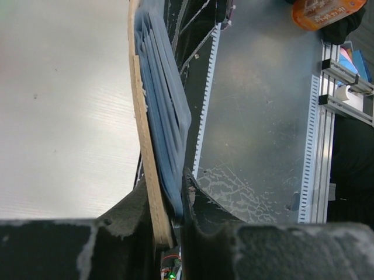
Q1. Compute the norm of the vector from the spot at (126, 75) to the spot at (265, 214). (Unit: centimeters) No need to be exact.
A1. 45 cm

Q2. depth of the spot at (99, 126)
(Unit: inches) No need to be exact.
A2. 17 in

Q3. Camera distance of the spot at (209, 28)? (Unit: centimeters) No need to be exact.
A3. 18 cm

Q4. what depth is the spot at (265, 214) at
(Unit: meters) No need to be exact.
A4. 0.62 m

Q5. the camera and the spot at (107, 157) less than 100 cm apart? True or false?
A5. true

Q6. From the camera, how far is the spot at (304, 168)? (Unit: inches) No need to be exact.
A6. 28 in

